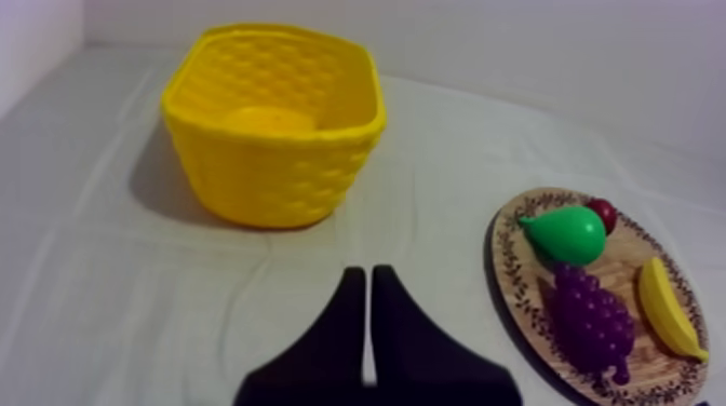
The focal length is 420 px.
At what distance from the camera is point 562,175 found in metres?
0.597

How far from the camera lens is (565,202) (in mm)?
517

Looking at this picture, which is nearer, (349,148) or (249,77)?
(349,148)

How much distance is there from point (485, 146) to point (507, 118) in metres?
0.134

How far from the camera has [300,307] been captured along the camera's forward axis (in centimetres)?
32.7

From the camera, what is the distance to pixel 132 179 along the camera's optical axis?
38.9 cm

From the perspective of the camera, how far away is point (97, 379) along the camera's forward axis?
23.3cm

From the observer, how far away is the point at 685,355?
1.157ft

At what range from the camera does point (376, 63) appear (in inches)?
26.86

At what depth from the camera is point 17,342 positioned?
0.750 ft

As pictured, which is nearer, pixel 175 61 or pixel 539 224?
pixel 539 224

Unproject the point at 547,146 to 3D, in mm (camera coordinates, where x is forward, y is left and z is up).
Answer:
(655, -312, 101)

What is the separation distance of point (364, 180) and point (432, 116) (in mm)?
217

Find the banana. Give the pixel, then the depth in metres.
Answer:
(670, 309), 0.363 metres

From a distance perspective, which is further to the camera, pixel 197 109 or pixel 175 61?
pixel 175 61

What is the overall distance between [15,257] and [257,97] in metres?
0.337

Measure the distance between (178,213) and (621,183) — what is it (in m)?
0.689

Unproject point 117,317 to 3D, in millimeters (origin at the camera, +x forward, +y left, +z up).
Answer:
(275, 190, -87)
